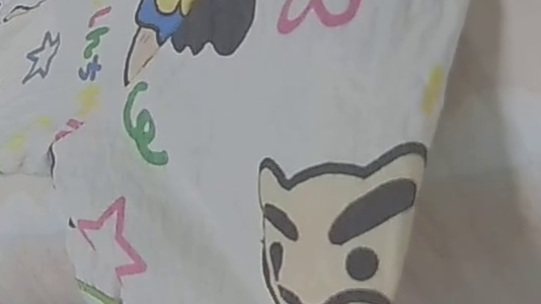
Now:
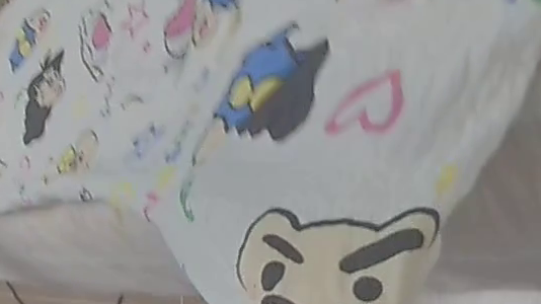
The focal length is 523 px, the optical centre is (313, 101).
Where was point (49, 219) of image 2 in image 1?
out of view
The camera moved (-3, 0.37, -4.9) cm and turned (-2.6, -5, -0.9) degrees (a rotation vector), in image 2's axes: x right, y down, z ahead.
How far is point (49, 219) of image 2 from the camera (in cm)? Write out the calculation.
Same point in image 1: out of view, so can't triangulate
Estimated depth: about 33.0 cm
